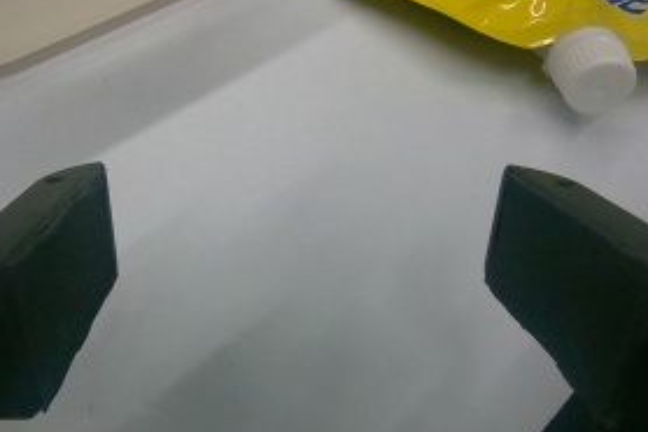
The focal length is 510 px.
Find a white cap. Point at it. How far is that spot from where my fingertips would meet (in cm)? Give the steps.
Where the fingertips would meet: pixel (293, 195), depth ≈ 10.8 cm
White cap: pixel (588, 66), depth ≈ 14.9 cm
Ahead = object depth - fingertip depth = 14.9 - 10.8 = 4.1 cm
Right of the fingertips ≈ 9.0 cm
Down from the fingertips ≈ -4.0 cm
Straight-line distance = √(ahead² + right² + down²) = √(4.1² + 9.0² + (-4.0)²) = 10.7 cm
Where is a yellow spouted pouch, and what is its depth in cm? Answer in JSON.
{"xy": [604, 1], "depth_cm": 18.6}
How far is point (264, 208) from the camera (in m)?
0.148
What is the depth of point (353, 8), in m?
0.210
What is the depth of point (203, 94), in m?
0.179
